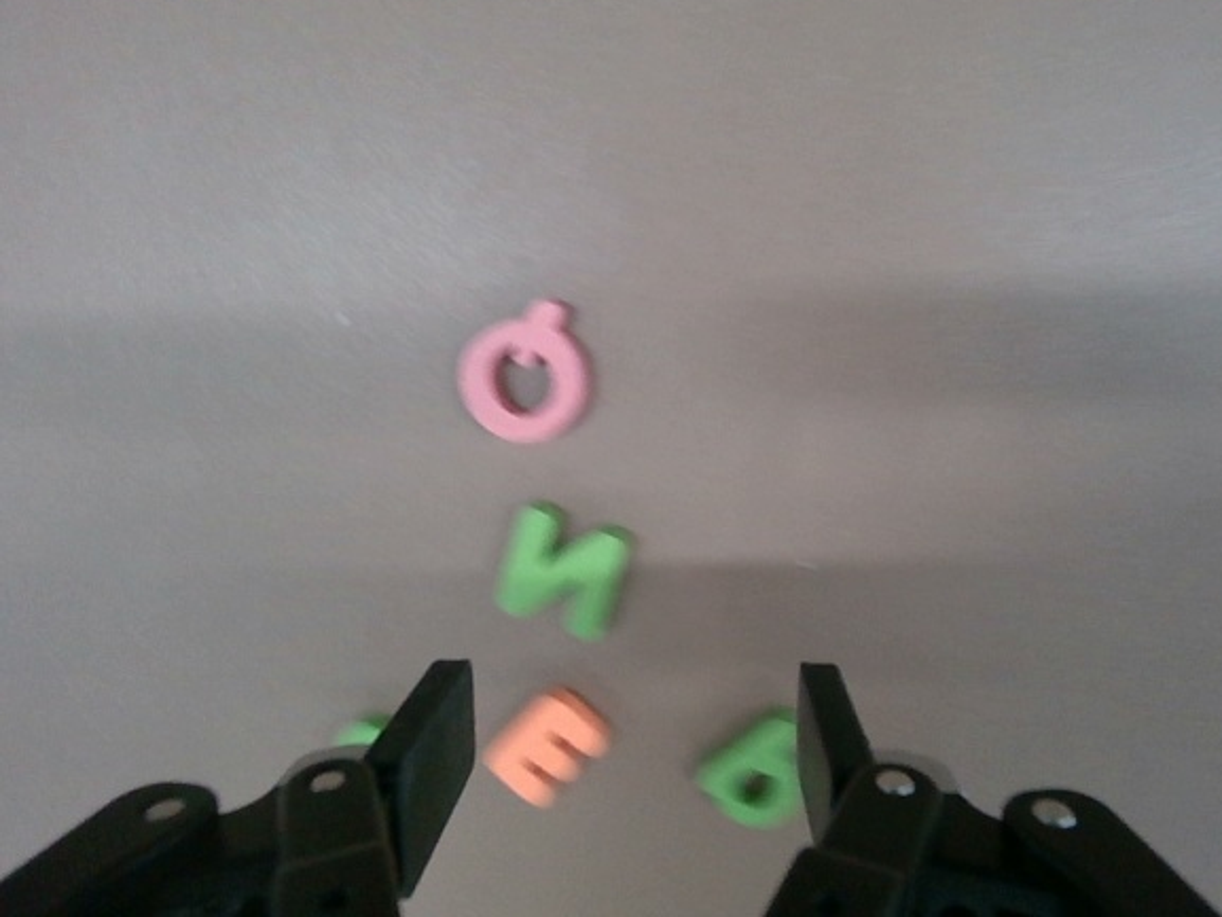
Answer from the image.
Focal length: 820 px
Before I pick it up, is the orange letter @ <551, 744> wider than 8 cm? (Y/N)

N

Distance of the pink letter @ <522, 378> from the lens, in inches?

about 8.9 in

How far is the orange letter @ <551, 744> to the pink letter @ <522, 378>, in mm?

about 105 mm

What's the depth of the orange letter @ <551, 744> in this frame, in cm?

about 23.5 cm

